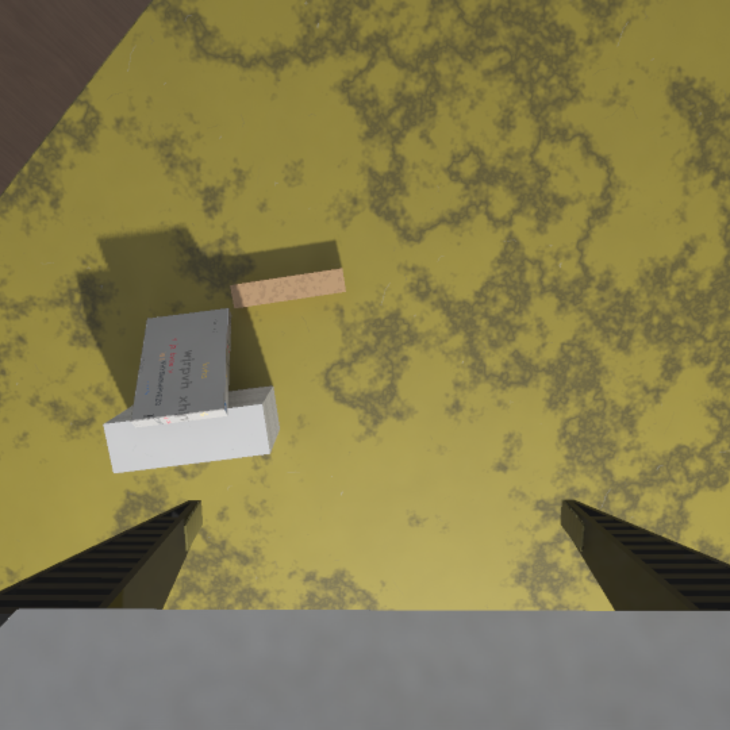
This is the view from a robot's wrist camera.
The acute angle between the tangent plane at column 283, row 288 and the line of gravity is 90°.
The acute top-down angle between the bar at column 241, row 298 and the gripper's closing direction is 8°.
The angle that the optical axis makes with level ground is 80°.
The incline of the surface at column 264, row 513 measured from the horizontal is 0°.
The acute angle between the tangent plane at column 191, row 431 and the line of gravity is 90°.
